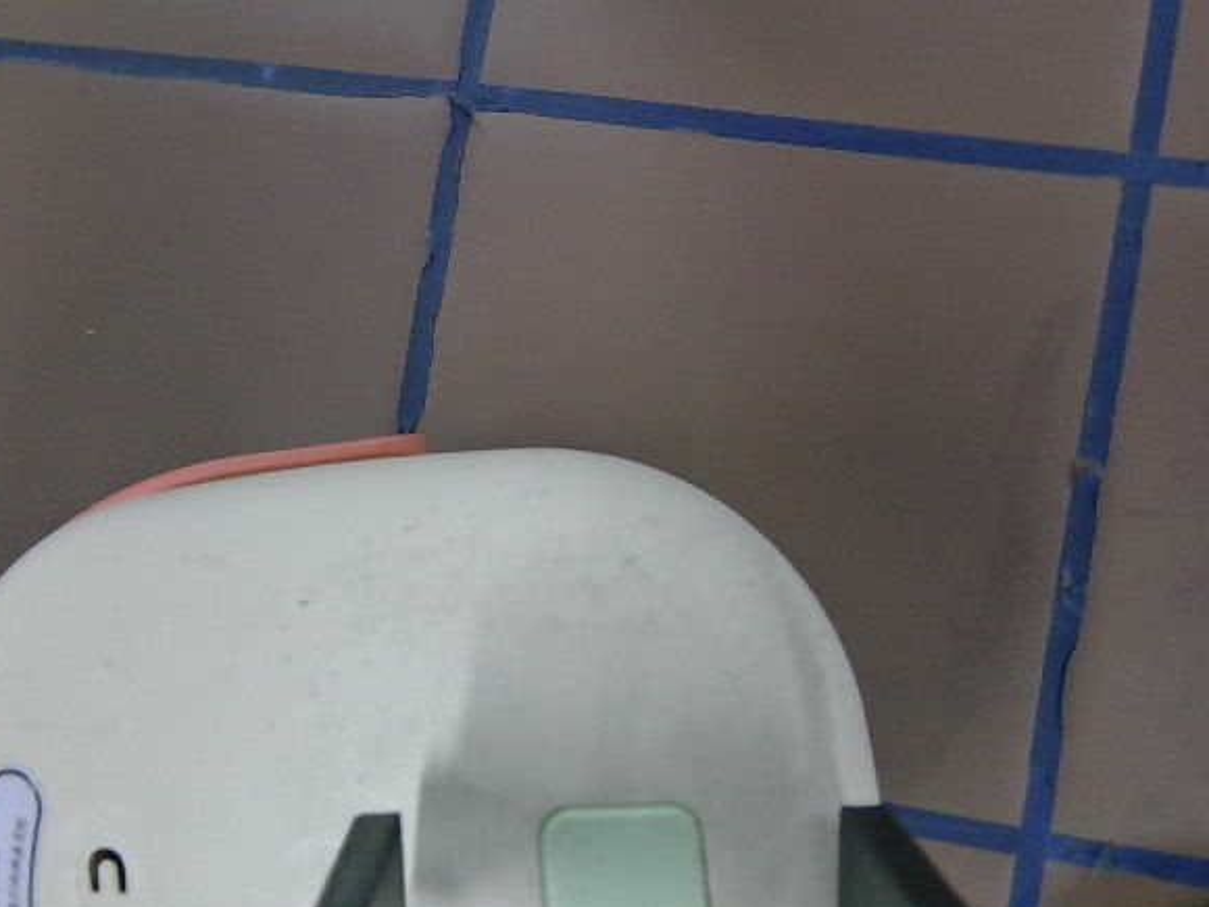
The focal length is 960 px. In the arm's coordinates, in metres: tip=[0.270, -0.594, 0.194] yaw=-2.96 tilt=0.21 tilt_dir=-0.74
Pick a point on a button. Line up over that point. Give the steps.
Button: pixel (626, 897)
Where the gripper would land: (622, 840)
Gap right in the picture: about 0.001 m
Gap up in the picture: about -0.009 m
Picture right, in the arm's axes = (cos(yaw), sin(yaw)) = (cos(-2.96), sin(-2.96)) = (-0.984, -0.181)
Picture up, in the arm's axes = (-sin(yaw), cos(yaw)) = (0.181, -0.984)
Move = gap right * picture right + gap up * picture up = 0.001 * (-0.984, -0.181) + (-0.009) * (0.181, -0.984) = (-0.003, 0.009) m
Target = tip + move = (0.270, -0.594) + (-0.003, 0.009) = (0.267, -0.585) m
Length of the move = sqrt((-0.003)^2 + 0.009^2) = 0.009 m
Already lined up (within 0.02 m)? 0.009 < 0.02, so yes
